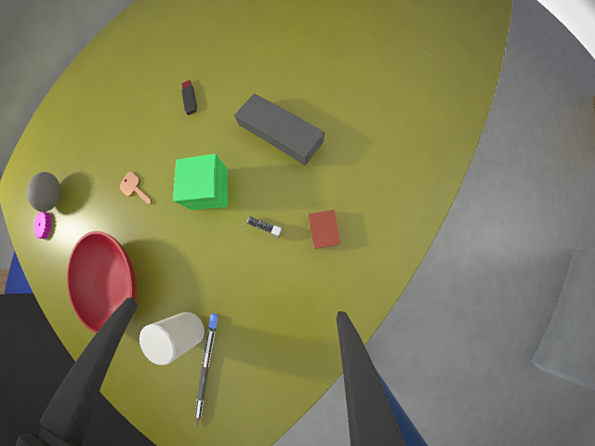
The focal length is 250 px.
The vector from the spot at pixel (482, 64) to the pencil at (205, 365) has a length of fifty-four centimetres.
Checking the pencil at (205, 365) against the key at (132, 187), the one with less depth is the pencil.
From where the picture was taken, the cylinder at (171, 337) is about sixteen centimetres away.
